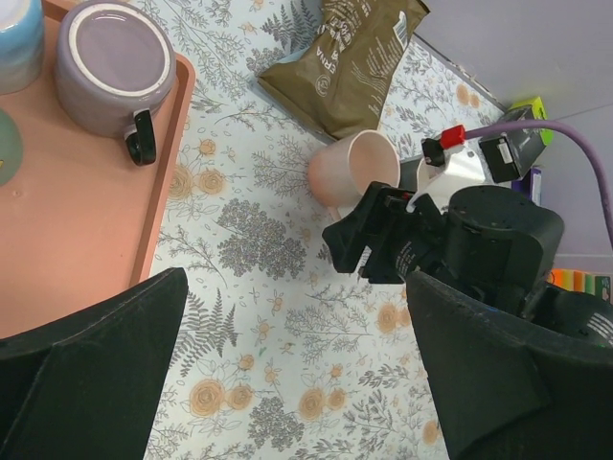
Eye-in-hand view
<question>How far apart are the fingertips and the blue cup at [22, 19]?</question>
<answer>26.0cm</answer>
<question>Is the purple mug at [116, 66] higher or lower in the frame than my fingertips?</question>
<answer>higher</answer>
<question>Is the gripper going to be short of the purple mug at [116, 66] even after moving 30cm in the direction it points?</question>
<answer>no</answer>
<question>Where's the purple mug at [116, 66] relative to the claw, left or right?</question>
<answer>left</answer>
